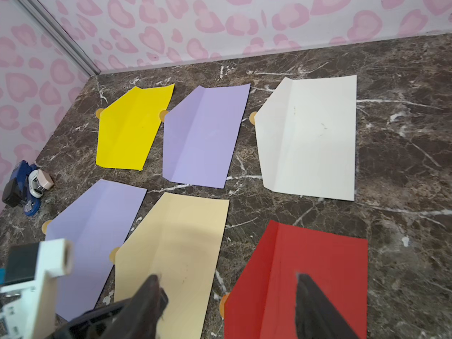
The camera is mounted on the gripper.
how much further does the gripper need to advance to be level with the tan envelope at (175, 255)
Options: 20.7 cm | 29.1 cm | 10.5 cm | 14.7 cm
20.7 cm
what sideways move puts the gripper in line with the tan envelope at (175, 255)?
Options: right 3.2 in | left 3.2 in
left 3.2 in
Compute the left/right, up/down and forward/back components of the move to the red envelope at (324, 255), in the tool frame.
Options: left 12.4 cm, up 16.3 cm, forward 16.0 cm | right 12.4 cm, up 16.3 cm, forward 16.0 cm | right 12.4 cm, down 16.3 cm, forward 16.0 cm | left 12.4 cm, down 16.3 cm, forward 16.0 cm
right 12.4 cm, down 16.3 cm, forward 16.0 cm
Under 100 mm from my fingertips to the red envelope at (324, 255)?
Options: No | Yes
No
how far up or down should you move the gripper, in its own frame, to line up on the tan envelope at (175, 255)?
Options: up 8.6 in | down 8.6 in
down 8.6 in
